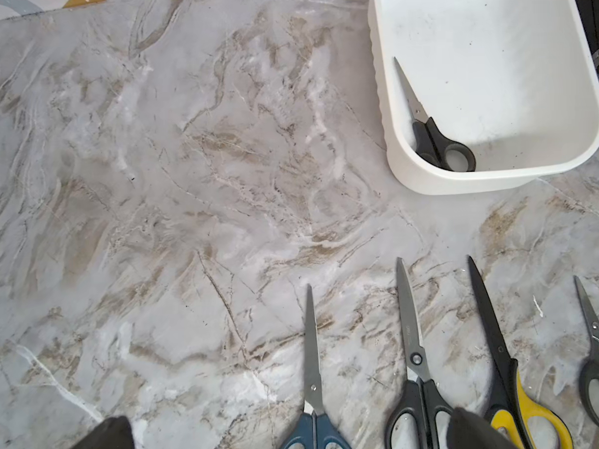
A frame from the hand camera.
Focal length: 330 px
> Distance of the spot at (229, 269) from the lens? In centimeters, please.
29.7 centimetres
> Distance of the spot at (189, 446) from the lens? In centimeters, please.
25.9 centimetres
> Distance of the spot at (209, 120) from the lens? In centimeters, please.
33.7 centimetres
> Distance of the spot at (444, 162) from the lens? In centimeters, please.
31.1 centimetres
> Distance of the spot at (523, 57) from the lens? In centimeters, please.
33.1 centimetres
